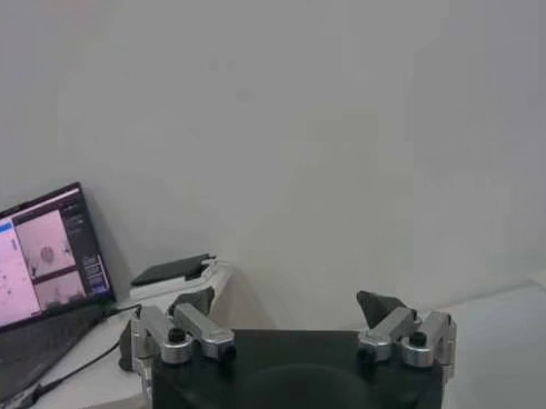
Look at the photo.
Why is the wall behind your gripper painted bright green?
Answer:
It isn't green; it's a plain pale grey or white.
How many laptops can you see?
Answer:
One.
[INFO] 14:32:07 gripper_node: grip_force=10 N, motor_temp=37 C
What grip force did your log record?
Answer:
10 N.
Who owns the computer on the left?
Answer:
I can't tell from the photo.
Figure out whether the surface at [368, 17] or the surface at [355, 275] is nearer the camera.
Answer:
surface at [368, 17]
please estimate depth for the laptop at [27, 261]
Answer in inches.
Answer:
29.8
